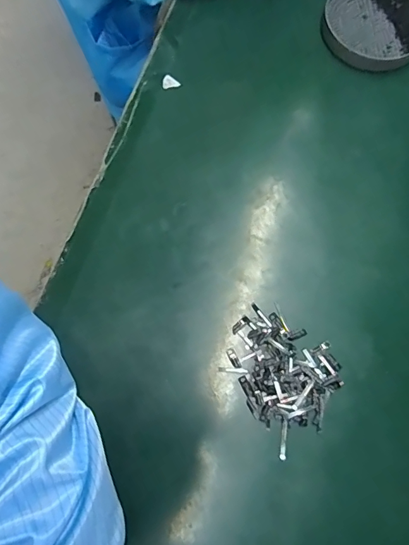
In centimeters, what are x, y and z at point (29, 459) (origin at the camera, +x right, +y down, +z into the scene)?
(-11.0, 11.8, 26.7)

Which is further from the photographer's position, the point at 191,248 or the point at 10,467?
the point at 191,248

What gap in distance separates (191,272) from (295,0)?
1.137ft

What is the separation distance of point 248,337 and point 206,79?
28.2 centimetres

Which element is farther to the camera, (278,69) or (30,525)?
(278,69)

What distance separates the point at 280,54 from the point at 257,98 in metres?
0.064

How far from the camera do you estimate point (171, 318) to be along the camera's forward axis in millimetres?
369

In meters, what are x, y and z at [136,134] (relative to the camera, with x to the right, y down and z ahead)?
(-0.068, -0.140, 0.420)

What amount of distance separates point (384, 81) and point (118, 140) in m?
0.298

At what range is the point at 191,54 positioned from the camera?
0.456m

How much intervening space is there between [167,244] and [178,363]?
0.366 ft

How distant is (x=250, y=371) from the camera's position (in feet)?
1.144

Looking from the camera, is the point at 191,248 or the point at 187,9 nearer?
the point at 191,248

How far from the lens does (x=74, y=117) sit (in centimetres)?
134.3

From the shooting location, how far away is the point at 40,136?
1.324 meters

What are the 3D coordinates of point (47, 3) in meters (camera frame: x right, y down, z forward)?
(-0.546, -0.940, 1.461)

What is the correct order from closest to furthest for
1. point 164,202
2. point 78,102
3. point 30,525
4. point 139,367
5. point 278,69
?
1. point 30,525
2. point 139,367
3. point 164,202
4. point 278,69
5. point 78,102

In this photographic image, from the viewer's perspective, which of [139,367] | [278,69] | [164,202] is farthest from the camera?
[278,69]

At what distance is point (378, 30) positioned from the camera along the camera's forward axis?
0.455m

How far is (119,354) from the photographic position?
0.362 metres

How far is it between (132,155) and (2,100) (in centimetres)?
122.1

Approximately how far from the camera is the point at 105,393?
36.0 cm

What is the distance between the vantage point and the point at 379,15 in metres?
0.460
